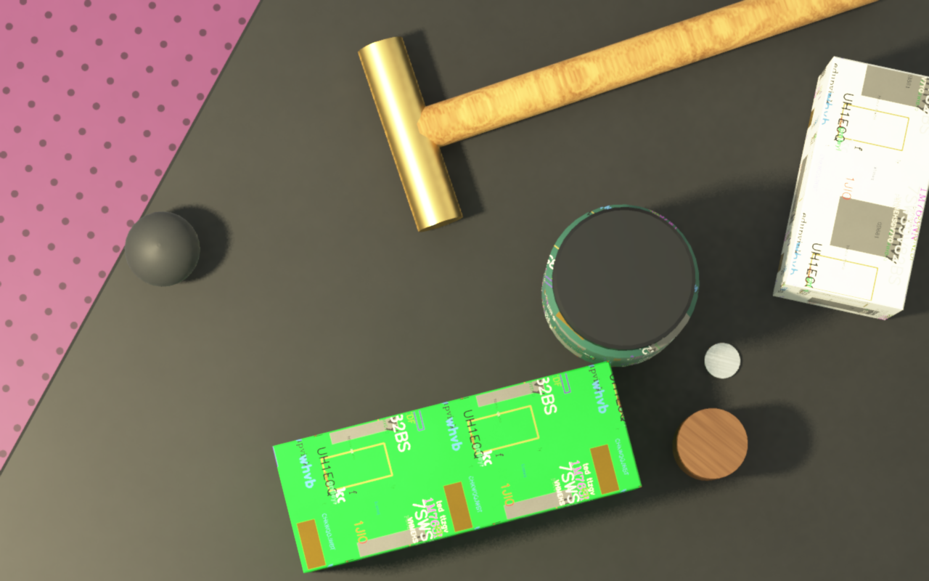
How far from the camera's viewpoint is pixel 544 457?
172.8cm

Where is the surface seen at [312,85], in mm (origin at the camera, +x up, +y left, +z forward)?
(119, 88, 1816)

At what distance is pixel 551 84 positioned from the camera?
1791mm

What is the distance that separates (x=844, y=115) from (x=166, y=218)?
386 millimetres

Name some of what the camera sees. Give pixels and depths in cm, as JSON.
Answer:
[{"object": "ball", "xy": [162, 248], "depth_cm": 176.5}, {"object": "coin", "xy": [722, 360], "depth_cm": 180.1}]

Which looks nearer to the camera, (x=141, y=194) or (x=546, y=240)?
(x=546, y=240)

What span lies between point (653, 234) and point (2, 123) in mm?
1158

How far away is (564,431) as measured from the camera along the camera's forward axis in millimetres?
1729

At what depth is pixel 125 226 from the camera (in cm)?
272.8

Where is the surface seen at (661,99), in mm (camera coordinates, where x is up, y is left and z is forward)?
(111, -114, 1816)

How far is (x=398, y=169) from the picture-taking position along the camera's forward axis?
70.76 inches

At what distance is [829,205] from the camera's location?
173.3 centimetres

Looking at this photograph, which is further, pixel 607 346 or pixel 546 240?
pixel 546 240

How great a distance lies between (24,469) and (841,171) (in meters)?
0.496

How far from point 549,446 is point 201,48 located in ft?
3.585

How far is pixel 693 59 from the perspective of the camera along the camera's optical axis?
1.801 metres

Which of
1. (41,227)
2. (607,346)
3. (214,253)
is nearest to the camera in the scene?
(607,346)

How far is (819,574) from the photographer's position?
5.879 ft
